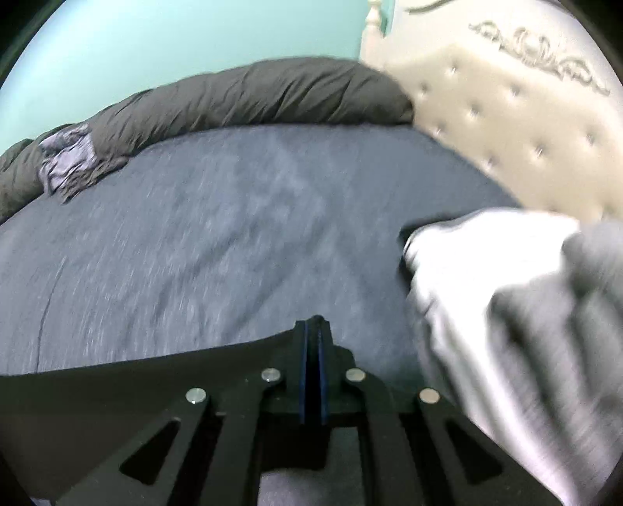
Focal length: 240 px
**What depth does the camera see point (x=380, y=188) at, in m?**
Around 0.391 meters

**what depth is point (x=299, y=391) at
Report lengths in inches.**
Around 2.7 inches

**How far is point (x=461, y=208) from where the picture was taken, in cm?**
Around 36.1 centimeters

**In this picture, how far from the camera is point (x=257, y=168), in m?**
Around 0.415 meters

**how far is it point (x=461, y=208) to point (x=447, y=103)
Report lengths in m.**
Around 0.381 meters

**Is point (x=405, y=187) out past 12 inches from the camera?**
Yes

